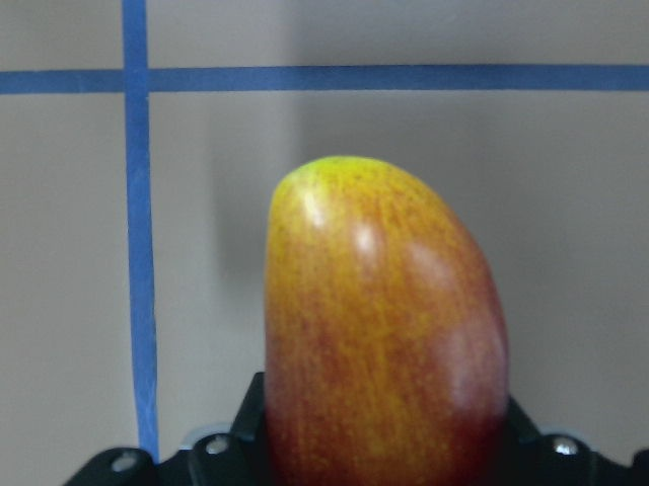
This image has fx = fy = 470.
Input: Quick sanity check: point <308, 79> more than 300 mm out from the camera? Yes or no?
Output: No.
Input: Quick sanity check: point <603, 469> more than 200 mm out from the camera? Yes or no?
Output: No.
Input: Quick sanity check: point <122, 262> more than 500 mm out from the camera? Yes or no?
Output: No.
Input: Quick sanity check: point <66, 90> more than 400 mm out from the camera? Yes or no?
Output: No.
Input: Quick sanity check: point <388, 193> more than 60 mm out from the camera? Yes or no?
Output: Yes.
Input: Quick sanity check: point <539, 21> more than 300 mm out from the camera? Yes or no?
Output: No.
